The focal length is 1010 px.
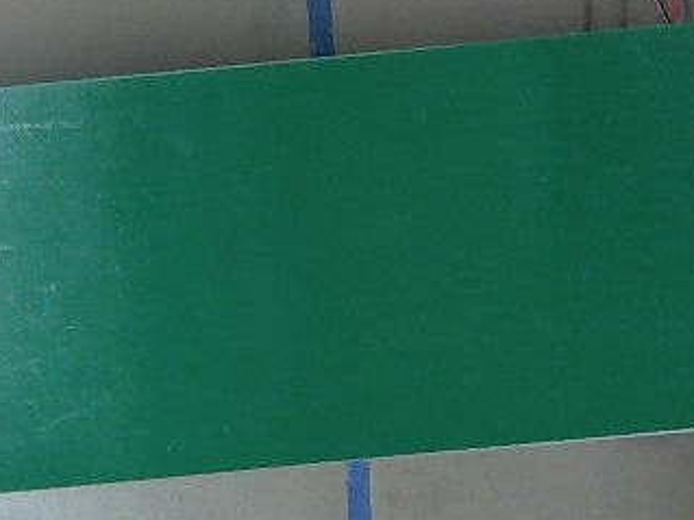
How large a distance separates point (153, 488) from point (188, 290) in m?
0.123

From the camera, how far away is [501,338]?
0.374 meters

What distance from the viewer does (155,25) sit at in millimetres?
431

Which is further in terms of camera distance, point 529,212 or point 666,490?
point 666,490

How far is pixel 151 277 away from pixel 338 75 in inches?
3.87

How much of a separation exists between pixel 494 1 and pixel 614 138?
0.326ft

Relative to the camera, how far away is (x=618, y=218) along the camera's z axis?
0.374 metres

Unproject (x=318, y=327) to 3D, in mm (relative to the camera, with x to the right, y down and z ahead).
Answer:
(-10, 25, 369)

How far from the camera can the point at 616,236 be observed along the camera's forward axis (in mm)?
375

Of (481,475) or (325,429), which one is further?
(481,475)

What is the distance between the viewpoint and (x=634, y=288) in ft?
1.234

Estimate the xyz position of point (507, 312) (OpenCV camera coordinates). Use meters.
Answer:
(0.058, 0.019, 0.373)

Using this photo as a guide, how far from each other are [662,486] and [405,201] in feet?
0.633

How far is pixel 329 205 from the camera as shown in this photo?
1.204 feet

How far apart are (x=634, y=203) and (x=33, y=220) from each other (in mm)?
216

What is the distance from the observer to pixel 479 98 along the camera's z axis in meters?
0.367

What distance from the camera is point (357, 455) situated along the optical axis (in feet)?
1.219

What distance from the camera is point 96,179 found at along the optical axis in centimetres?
36.0

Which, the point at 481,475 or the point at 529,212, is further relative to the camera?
the point at 481,475

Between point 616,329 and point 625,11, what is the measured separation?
0.147 metres

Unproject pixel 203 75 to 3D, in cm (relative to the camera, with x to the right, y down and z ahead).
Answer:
(-5.1, -6.5, 36.0)
